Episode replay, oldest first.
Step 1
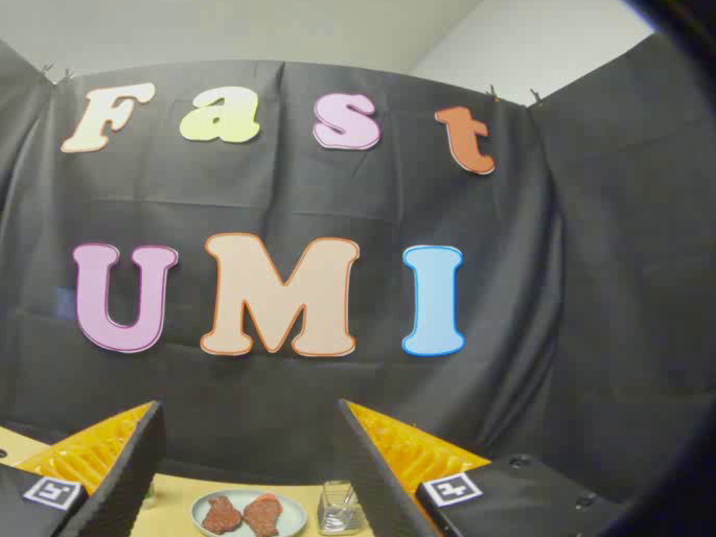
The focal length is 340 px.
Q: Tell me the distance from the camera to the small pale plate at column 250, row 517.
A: 42.2cm.
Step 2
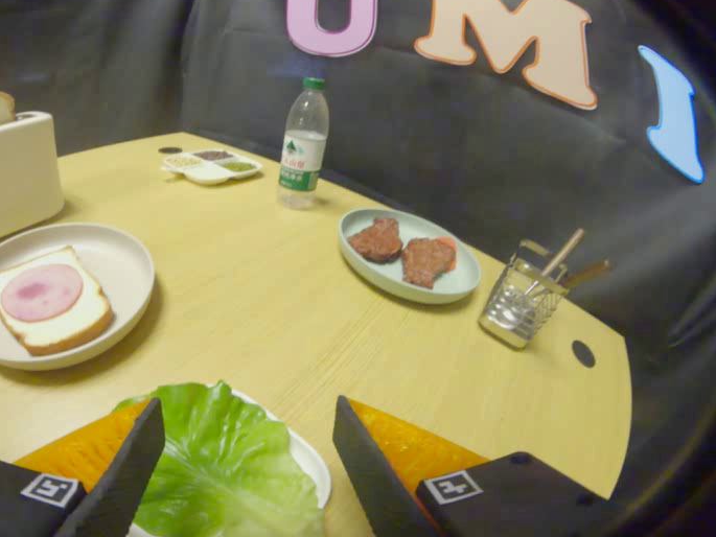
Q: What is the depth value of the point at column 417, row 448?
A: 10.4cm.
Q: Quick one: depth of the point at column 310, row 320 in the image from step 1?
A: 77.2cm.
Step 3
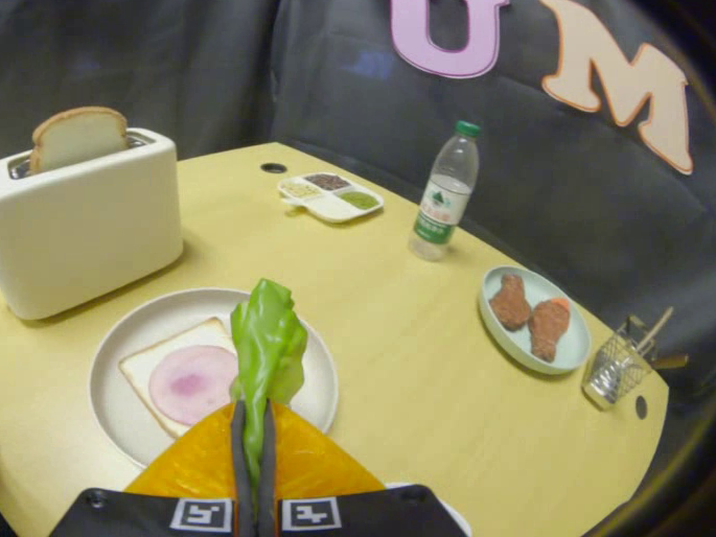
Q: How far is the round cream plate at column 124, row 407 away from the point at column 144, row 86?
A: 81.5cm.
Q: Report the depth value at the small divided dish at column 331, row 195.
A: 57.6cm.
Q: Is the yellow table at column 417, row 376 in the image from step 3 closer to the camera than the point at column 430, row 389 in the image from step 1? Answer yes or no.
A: Yes.
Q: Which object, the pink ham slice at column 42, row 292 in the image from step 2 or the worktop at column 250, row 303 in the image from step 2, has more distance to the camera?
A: The worktop.
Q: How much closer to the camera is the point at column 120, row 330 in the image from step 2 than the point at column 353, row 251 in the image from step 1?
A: 61.6cm.
